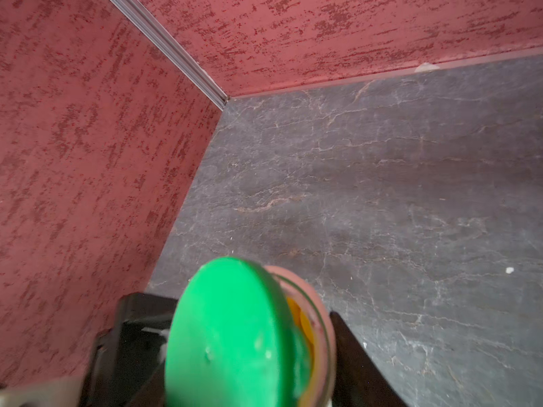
measured depth of the surface at (410, 252): 32 cm
camera proximity the surface at (215, 173) vs the surface at (418, 305): the surface at (418, 305)
farther from lens, the surface at (441, 104) or the surface at (222, 139): the surface at (222, 139)
depth at the surface at (92, 301): 58 cm
